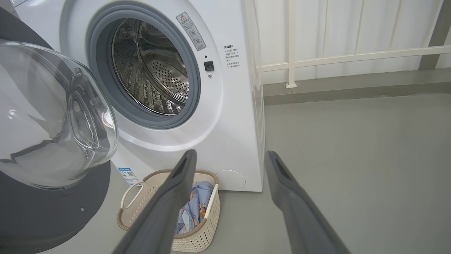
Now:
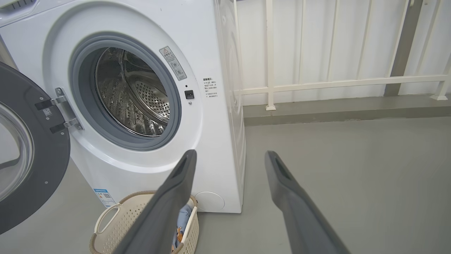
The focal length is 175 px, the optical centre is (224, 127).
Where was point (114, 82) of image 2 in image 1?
[130, 62]
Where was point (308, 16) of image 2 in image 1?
out of view
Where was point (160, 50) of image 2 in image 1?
[177, 17]
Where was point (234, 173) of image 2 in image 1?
[256, 151]
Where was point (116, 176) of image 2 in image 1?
[138, 154]
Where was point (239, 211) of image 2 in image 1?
[260, 189]
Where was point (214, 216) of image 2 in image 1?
[235, 194]
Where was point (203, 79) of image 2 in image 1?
[225, 47]
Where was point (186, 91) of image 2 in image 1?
[205, 63]
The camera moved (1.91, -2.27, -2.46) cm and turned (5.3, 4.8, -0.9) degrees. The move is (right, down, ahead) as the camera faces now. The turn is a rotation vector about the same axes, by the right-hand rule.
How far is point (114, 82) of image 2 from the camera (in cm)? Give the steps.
Same point in image 1: (130, 62)
Lens distortion: small
Corrected for the turn = (130, 62) rotated by (-5.3, -4.8, 0.9) degrees = (114, 76)
Disparity in y = 76 - 82 = -6 px, too small to triangulate
Depth by eye ≈ 69.6 cm
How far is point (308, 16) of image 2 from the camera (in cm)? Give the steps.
Same point in image 1: out of view, so can't triangulate
Depth by eye ≈ 100.7 cm
